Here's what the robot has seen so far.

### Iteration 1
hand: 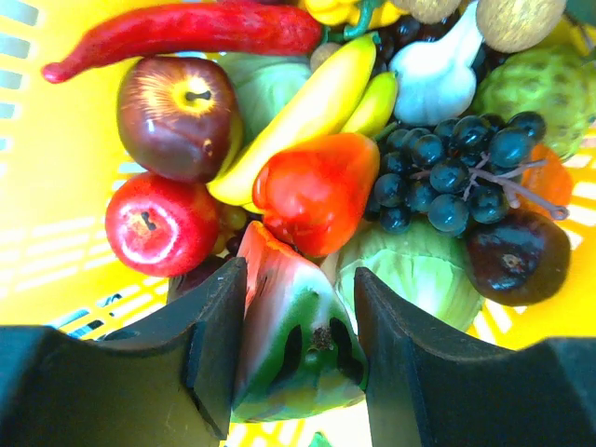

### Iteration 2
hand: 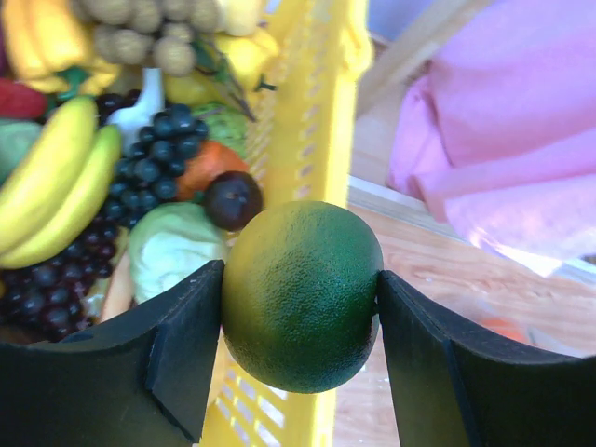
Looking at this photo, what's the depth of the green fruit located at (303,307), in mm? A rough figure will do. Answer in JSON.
{"value_mm": 116}

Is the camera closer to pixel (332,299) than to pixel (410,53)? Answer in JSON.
{"value": true}

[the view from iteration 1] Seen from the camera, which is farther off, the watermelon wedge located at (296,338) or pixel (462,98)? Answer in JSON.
{"value": "pixel (462,98)"}

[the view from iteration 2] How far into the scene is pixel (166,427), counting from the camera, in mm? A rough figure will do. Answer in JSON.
{"value_mm": 86}

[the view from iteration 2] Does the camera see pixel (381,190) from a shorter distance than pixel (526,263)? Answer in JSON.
{"value": false}

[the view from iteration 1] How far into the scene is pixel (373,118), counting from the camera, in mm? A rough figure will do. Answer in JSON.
{"value_mm": 233}

